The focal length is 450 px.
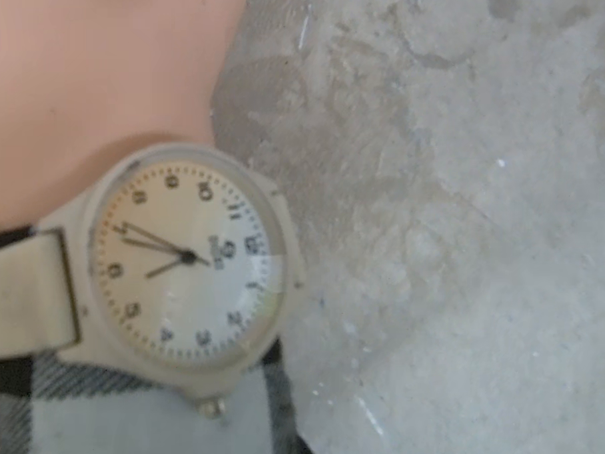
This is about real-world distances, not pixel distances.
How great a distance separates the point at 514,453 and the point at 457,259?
47mm

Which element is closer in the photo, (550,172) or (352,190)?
(352,190)

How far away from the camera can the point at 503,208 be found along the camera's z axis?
146 millimetres

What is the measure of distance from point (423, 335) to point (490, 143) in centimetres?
5.5

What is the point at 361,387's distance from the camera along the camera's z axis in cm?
12.5

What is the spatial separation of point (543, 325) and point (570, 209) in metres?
0.032

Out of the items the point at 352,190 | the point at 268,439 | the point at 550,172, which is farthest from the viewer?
the point at 550,172

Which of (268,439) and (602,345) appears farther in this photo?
(602,345)

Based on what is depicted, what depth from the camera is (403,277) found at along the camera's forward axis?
13.3 cm

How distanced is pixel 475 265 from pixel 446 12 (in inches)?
2.76

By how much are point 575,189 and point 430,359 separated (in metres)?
0.064

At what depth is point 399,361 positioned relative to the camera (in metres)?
0.130

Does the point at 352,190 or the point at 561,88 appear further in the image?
the point at 561,88

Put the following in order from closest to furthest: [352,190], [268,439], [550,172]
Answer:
[268,439]
[352,190]
[550,172]

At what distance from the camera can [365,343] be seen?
12.7cm

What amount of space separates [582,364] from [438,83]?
80 mm

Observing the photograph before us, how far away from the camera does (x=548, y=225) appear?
0.493 feet

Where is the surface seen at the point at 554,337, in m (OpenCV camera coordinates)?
(0.063, 0.027, 0.146)

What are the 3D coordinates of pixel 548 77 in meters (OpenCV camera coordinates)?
(0.068, -0.042, 0.158)

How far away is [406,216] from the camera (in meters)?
0.136

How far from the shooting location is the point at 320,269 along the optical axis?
4.94 inches

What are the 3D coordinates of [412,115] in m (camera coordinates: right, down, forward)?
(0.029, -0.030, 0.141)

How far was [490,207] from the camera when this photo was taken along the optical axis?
5.72 inches
